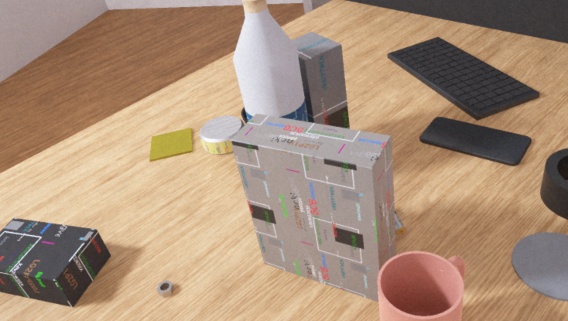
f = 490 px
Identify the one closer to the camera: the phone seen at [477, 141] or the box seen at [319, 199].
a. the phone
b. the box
b

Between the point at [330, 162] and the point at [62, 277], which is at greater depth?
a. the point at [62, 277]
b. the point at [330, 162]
a

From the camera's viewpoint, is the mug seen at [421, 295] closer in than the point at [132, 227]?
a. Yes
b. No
a

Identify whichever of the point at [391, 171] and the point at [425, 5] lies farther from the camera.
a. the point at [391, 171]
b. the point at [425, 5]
b

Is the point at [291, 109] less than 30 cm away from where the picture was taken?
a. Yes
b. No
b

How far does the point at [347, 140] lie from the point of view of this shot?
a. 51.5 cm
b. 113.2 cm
a

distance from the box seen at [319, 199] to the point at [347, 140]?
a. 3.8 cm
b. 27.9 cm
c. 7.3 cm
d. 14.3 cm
c

